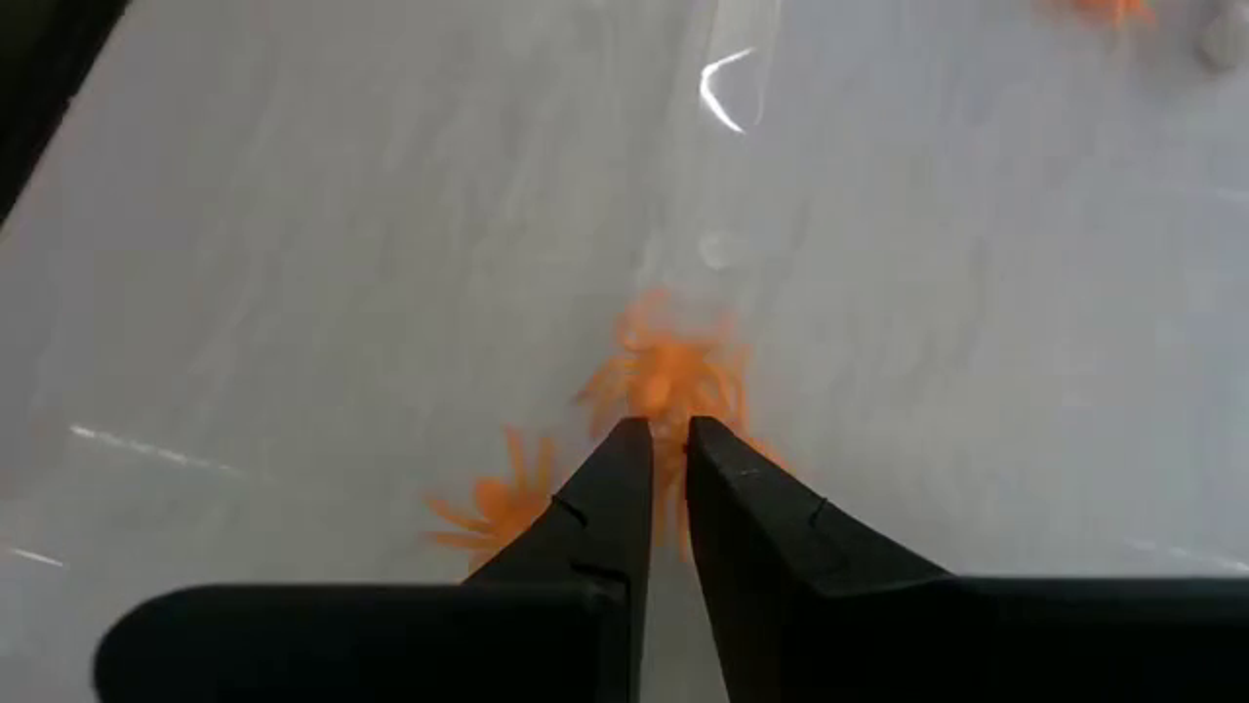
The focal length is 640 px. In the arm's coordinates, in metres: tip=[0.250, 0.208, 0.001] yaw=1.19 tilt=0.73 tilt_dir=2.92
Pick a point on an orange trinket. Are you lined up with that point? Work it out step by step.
Orange trinket: pixel (668, 372)
Where the gripper would land if lowered straight down: (682, 463)
Offset right in the picture ≈ -0.002 m
Offset up in the picture ≈ 0.016 m
Picture right, in the arm's axes = (cos(yaw), sin(yaw)) = (cos(1.19), sin(1.19)) = (0.372, 0.928)
Picture up, in the arm's axes = (-sin(yaw), cos(yaw)) = (-0.928, 0.372)
Move = offset right × picture right + offset up × picture up = -0.002 × (0.372, 0.928) + 0.016 × (-0.928, 0.372) = (-0.016, 0.004) m
Goal = tip + move = (0.250, 0.208) + (-0.016, 0.004) = (0.234, 0.212) m
Length of the move = √((-0.016)² + 0.004²) = 0.016 m
Lined up (within 0.02 m)? 0.016 < 0.02, so yes
